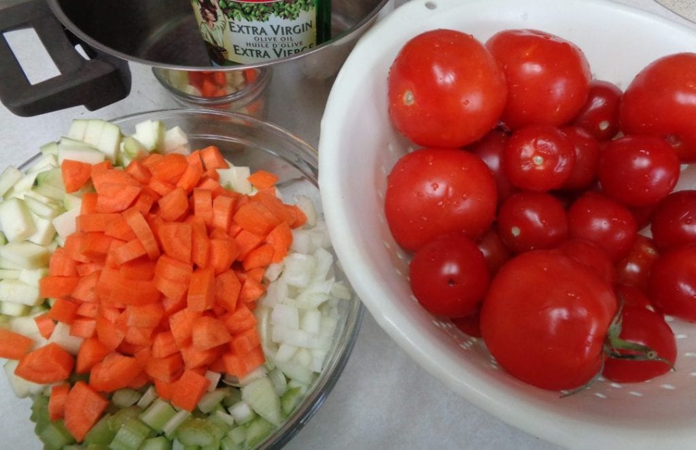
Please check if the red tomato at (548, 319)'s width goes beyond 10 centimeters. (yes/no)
No.
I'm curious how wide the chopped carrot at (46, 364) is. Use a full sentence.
The breadth of the chopped carrot at (46, 364) is about 2.3 centimeters.
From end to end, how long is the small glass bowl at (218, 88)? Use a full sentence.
Measured along its longest side, the small glass bowl at (218, 88) is about 7.8 centimeters.
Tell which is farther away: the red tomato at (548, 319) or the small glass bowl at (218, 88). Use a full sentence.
Between the small glass bowl at (218, 88) and the red tomato at (548, 319), the one that lies farther from the camera is the small glass bowl.
